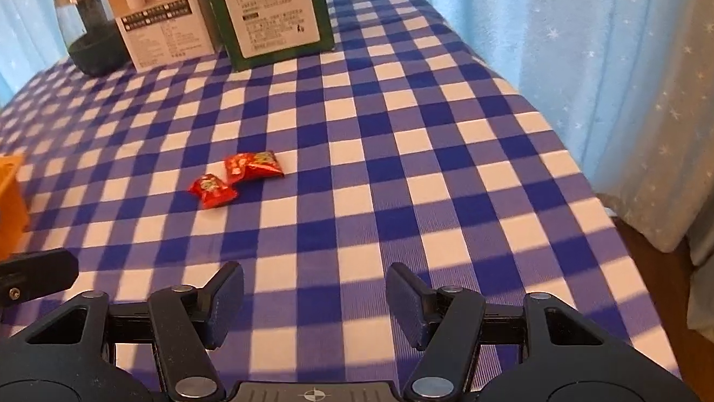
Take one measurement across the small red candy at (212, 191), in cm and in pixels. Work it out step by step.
Physical span ≈ 2.9 cm
Edges: (200, 177), (224, 204)
Apparent span = √((224 - 200)² + (204 - 177)²) = 36 px
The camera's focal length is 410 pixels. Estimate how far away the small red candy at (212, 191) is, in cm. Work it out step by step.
Depth = focal length · physical span / apparent span = 410 · 2.9 / 36 = 33.0 cm
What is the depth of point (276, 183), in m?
0.321
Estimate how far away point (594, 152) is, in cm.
82.6
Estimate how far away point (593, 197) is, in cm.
24.2
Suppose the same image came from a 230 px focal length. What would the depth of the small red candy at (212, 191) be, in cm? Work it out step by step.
Depth = focal length · physical span / apparent span = 230 · 2.9 / 36 = 18.5 cm
